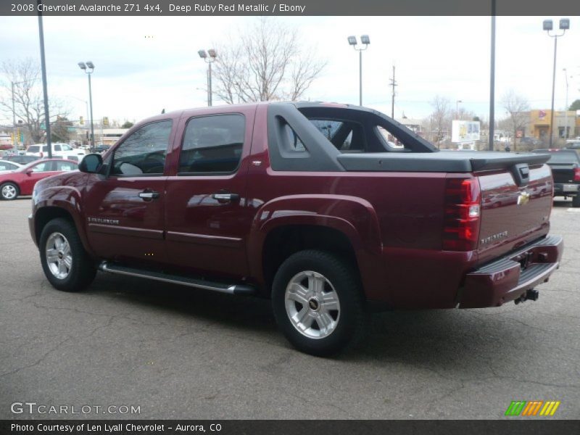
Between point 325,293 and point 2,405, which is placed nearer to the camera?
point 2,405

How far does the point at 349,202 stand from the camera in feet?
13.5

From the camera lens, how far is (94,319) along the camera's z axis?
5469 mm

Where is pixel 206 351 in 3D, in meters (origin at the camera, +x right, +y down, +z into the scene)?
(-0.65, 1.05, 4.58)

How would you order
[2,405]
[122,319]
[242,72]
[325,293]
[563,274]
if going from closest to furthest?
[2,405] → [325,293] → [122,319] → [563,274] → [242,72]

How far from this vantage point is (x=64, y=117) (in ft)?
226

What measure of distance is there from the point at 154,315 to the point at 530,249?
11.1 ft

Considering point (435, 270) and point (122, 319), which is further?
point (122, 319)

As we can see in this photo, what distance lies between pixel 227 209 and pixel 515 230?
2.24 m

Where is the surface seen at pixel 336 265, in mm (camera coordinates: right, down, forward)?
(339, 350, 4254)

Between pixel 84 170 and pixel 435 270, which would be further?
pixel 84 170

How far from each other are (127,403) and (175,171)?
2283 millimetres

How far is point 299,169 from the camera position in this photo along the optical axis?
4.46 metres

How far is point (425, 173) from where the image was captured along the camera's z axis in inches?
150

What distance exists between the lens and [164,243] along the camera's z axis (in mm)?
5359

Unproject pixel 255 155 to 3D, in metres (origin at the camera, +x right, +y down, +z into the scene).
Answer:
(-0.28, -0.50, 4.74)

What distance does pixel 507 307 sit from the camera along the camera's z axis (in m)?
5.75

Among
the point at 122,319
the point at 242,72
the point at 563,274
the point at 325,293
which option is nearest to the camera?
the point at 325,293

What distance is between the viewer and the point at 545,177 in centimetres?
488

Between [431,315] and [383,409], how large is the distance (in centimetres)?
209

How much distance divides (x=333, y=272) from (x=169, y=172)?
6.47 ft

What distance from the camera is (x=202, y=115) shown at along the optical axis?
527 cm

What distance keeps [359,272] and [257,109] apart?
64.2 inches
